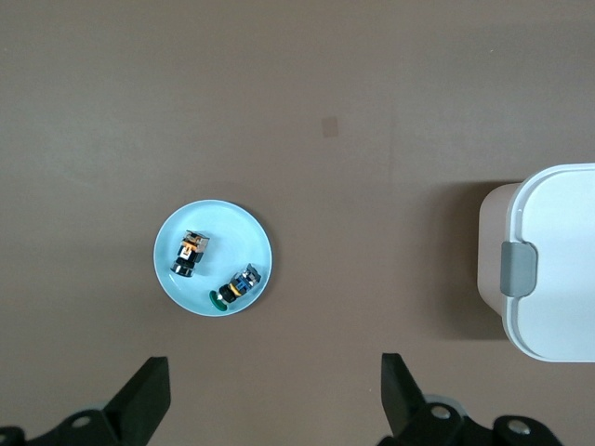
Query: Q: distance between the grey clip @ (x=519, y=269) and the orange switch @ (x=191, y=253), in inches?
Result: 17.1 in
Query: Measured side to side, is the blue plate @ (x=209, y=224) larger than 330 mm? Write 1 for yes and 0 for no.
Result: 0
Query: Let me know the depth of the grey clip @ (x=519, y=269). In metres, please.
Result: 0.408 m
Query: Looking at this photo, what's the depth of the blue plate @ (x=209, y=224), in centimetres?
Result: 57.1 cm
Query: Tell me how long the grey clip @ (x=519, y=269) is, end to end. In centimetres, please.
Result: 6.5 cm
